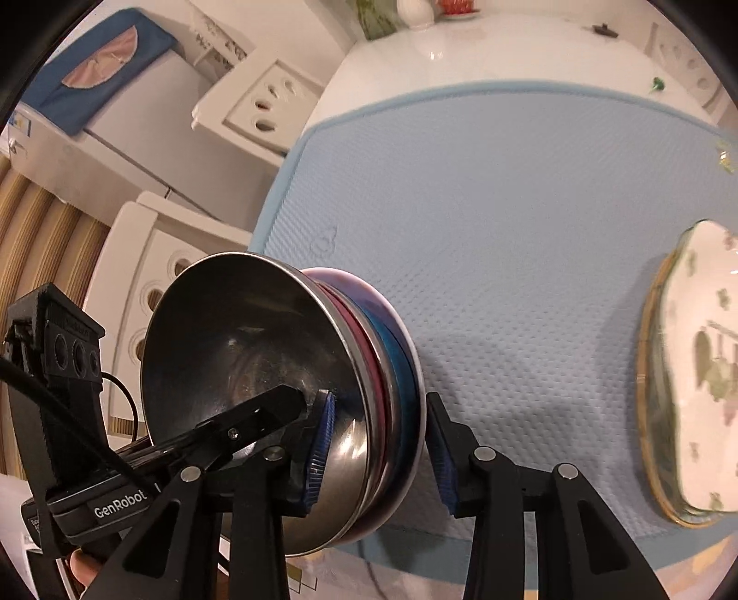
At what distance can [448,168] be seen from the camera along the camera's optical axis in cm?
23.2

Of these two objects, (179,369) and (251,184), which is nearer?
(179,369)

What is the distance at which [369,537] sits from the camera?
169 mm

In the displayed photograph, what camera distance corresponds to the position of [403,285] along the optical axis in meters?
0.218

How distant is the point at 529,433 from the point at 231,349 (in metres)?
0.191

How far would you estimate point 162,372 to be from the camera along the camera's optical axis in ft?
0.444

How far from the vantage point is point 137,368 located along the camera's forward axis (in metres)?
0.279

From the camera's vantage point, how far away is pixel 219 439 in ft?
0.336

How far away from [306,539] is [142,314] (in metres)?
0.353

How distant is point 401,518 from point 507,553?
0.152 meters

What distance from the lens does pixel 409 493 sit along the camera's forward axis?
0.169 meters

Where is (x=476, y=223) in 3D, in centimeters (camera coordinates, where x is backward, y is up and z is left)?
(-20.6, 8.3, -8.4)

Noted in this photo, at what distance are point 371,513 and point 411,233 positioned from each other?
20.4 cm

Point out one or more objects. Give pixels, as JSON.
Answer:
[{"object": "white table", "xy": [461, 51]}]

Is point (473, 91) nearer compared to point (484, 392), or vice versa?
point (484, 392)

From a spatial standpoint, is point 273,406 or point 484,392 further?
point 484,392

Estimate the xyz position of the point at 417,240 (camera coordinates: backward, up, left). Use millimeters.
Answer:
(-224, 71, -38)

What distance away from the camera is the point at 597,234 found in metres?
0.160
